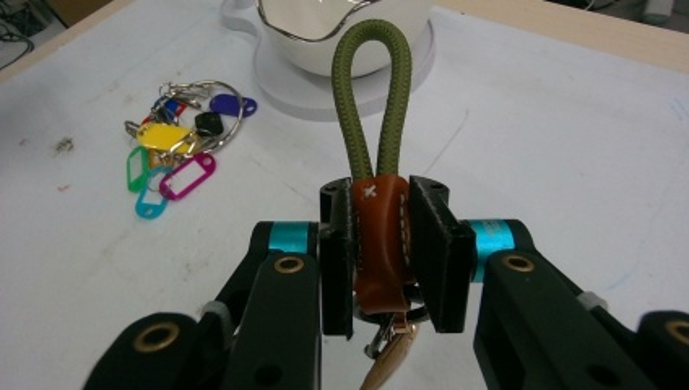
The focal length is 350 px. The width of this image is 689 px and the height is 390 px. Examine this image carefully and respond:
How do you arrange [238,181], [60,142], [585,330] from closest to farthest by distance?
1. [585,330]
2. [238,181]
3. [60,142]

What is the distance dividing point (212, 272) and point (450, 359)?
0.517 feet

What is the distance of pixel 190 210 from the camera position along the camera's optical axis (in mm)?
266

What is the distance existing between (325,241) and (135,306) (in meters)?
0.217

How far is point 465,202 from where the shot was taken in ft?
0.767

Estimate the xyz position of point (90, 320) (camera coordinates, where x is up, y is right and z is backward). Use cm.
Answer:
(-8.4, -16.8, -23.2)

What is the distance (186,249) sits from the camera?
9.81 inches

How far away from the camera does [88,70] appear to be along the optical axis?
1.295 ft

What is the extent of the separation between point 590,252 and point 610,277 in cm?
1.6

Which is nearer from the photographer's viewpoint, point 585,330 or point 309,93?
point 585,330

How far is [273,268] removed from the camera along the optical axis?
0.068m

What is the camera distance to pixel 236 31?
0.386 metres

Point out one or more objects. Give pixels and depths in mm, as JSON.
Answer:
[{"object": "key fob", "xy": [379, 244], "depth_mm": 90}, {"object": "metal clip", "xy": [390, 358], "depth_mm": 100}]

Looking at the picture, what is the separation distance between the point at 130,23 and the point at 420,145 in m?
0.407

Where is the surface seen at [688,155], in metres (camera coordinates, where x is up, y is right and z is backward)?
(0.025, 0.221, -0.226)

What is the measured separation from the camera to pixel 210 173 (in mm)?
280

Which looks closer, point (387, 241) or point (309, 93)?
point (387, 241)

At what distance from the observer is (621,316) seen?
0.607ft
